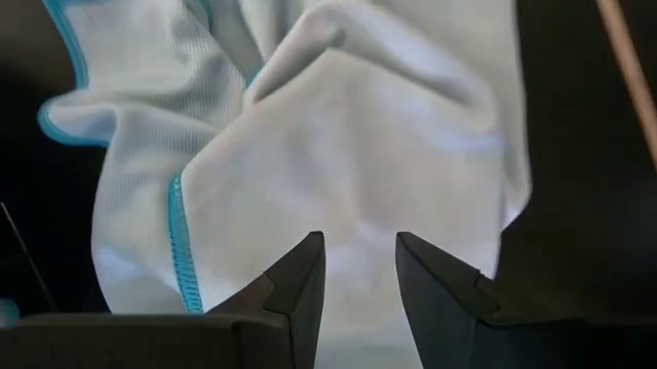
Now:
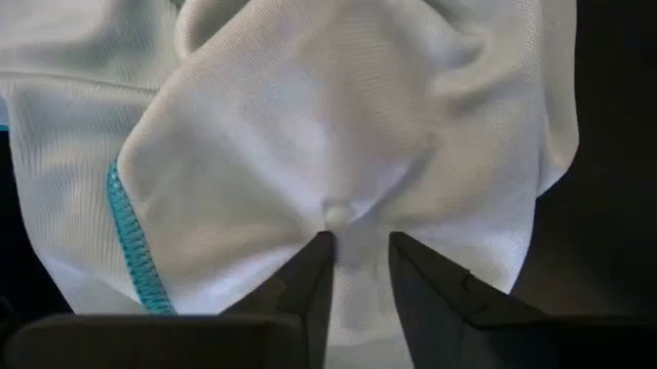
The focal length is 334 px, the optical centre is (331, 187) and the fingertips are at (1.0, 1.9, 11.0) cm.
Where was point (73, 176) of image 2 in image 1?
[146, 179]
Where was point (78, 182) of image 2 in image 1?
[149, 184]
